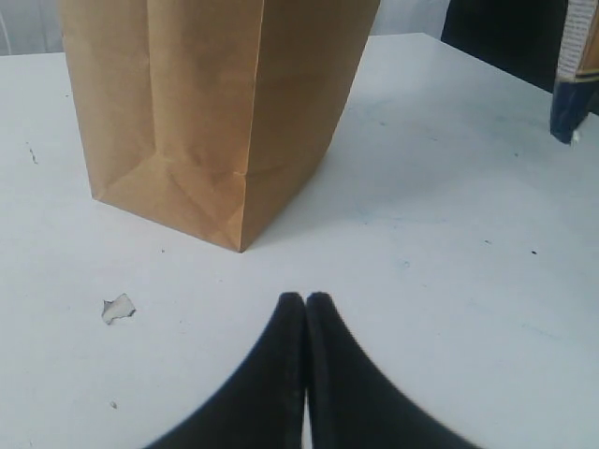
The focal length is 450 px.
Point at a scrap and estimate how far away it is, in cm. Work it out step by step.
Pixel: (118, 307)
Endpoints: (101, 314), (132, 303)
Apparent span = √((132 − 101)² + (314 − 303)²) = 33 px
Physical span ≈ 1.7 cm
Depth = focal length × physical span ÷ apparent span = 450 × 1.7 ÷ 33 = 23.2 cm
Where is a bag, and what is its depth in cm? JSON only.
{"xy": [207, 103], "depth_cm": 23.2}
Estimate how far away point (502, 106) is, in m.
0.541
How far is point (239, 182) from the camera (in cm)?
25.5
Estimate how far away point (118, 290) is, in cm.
25.5
